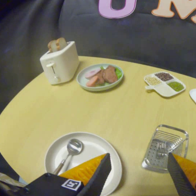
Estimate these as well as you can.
How far are the yellow table near (126, 115) and the spot at pixel (74, 126) from each other?
=> ~0.170 m
From the camera, how far is the yellow table near (126, 115)?
=> ~0.360 m
What's the distance to the spot at pixel (115, 31) from the camera position?
=> ~0.597 m
Tell me whether the spot at pixel (115, 127) is closer to the camera than the spot at pixel (62, 111). Write 1 for yes and 0 for no.
=> 1
Tell me how far it is between the spot at pixel (122, 151) and the spot at pixel (156, 105).
=> ~0.216 m
Let me know the depth of the spot at pixel (97, 96).
=> ~0.456 m
